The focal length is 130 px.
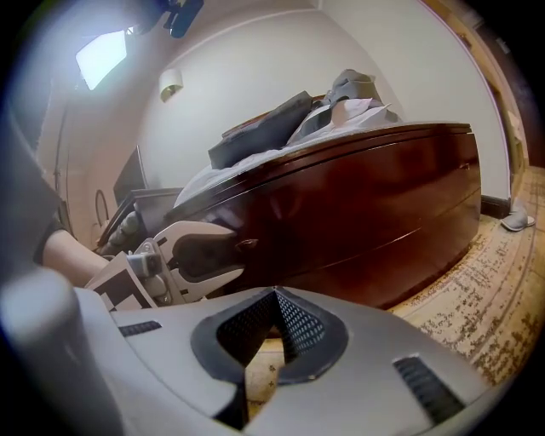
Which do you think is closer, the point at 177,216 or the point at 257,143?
the point at 177,216

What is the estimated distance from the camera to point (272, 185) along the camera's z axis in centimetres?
19.5

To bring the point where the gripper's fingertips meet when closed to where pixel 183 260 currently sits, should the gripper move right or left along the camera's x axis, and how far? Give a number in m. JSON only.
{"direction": "left", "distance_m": 0.118}

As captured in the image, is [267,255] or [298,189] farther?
[267,255]

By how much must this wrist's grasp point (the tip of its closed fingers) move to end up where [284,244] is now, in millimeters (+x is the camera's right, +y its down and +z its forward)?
(27, -14, 109)

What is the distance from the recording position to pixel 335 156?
6.79 inches

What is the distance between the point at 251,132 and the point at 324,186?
0.334 meters

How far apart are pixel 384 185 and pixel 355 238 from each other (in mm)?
102

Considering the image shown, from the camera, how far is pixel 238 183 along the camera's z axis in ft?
0.664

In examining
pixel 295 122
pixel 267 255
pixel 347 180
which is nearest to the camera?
pixel 347 180

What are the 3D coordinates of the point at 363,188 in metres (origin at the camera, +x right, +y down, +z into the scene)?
(0.143, -0.053, 0.177)

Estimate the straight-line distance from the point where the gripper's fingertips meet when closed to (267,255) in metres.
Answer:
0.118

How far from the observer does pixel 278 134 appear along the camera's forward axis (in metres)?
0.402

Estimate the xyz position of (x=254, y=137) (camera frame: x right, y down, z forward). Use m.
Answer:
(-0.062, -0.281, 0.383)

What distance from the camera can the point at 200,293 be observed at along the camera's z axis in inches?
5.64

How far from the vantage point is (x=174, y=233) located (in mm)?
146

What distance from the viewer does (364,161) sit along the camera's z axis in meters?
0.167

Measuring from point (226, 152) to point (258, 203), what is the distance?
12.33 inches

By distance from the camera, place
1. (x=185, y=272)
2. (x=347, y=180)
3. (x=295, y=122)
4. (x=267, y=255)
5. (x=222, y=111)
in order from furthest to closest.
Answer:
(x=222, y=111) > (x=295, y=122) > (x=267, y=255) > (x=347, y=180) > (x=185, y=272)

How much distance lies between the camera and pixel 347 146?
166mm

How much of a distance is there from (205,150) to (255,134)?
0.602 meters

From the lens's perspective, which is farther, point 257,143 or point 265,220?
point 257,143

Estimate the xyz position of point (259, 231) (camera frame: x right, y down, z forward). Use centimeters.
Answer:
(-2.3, 1.6, 21.6)

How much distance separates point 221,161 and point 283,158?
1.072ft

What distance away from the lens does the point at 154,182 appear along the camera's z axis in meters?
0.904

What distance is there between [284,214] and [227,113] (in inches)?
35.86

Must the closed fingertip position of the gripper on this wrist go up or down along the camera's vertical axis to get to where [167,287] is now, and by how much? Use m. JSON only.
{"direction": "down", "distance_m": 0.027}
